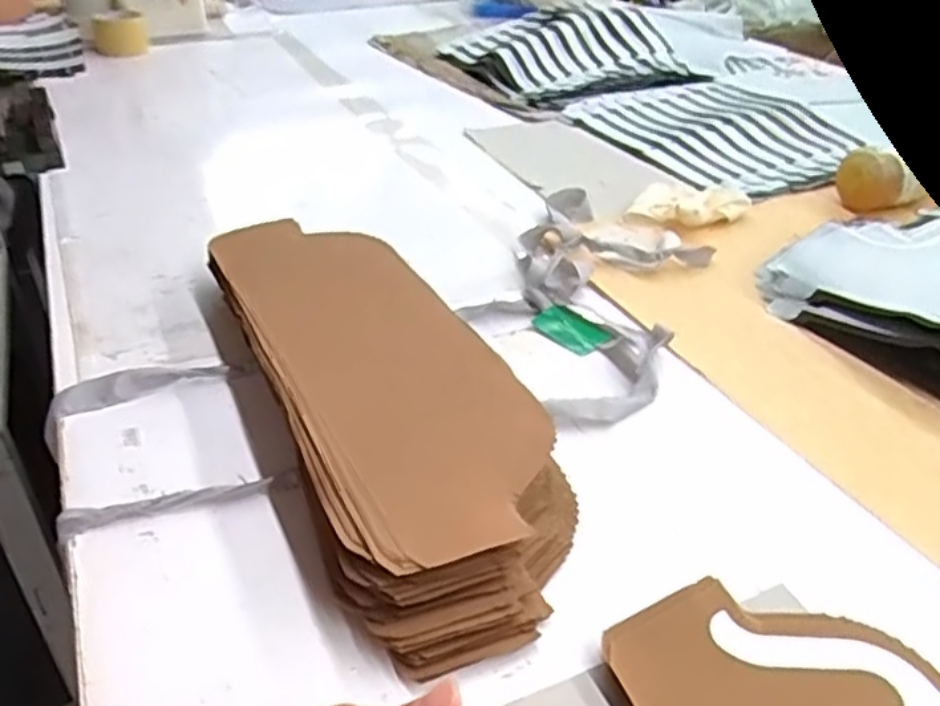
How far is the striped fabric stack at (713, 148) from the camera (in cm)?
104.7
